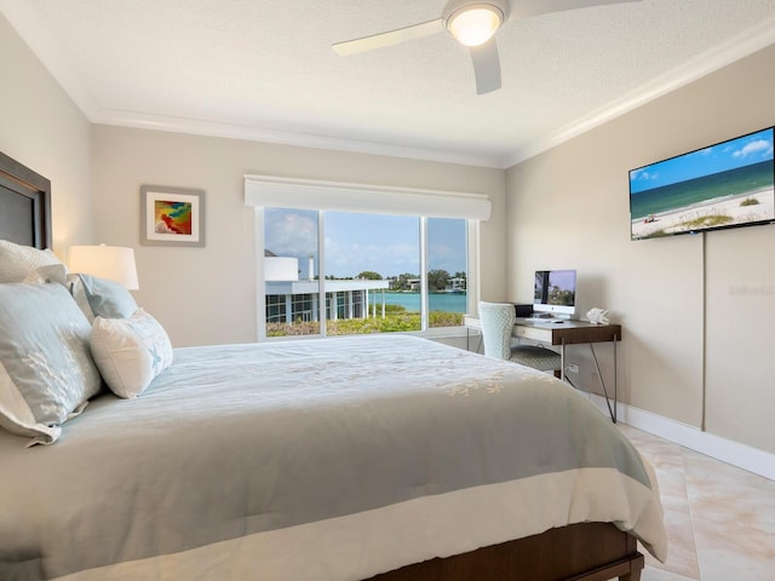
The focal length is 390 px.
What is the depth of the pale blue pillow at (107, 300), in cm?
157.8
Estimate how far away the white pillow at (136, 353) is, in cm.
126.1
